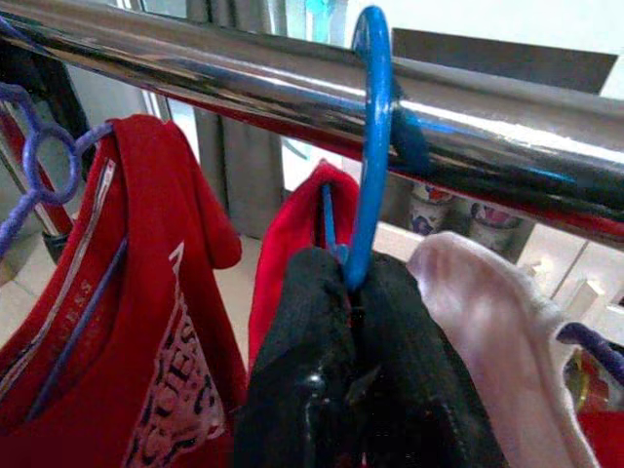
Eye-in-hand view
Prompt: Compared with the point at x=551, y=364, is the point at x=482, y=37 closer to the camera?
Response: no

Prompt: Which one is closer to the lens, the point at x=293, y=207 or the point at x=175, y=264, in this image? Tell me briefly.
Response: The nearer one is the point at x=293, y=207.

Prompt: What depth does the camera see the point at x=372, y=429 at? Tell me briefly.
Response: About 6.3 cm.

